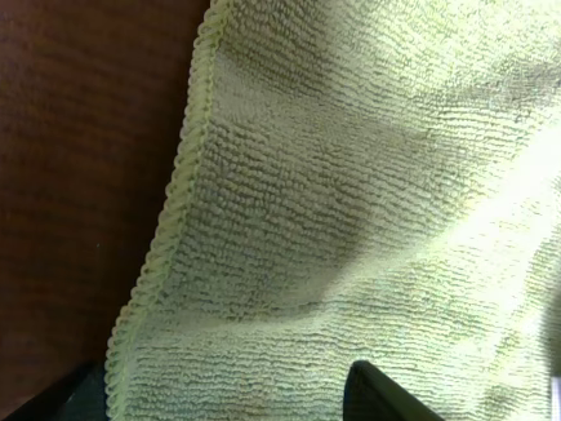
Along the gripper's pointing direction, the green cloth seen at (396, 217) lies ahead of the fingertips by 2 inches.
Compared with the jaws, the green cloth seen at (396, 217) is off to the right.
